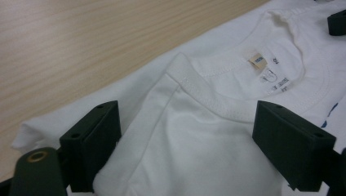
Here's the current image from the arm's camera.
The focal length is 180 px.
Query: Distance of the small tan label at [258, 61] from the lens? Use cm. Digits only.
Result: 14.8
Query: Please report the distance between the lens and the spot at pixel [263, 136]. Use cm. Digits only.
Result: 8.9
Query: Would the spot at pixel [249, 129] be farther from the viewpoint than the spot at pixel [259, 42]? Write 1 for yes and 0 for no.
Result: 0
